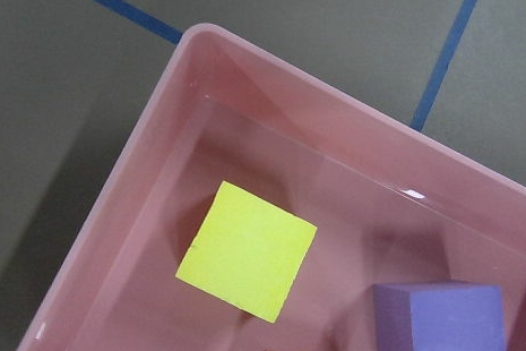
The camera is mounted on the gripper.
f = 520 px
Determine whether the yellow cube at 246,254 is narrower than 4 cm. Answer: no
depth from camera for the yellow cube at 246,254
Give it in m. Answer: 0.299
